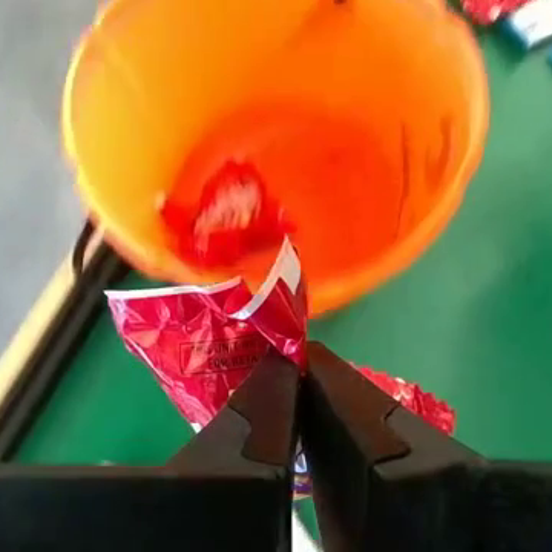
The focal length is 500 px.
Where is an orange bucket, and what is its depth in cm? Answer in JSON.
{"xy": [328, 89], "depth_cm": 29.7}
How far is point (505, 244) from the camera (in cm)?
31.3
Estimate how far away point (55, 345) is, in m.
0.309
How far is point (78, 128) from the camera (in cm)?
20.9
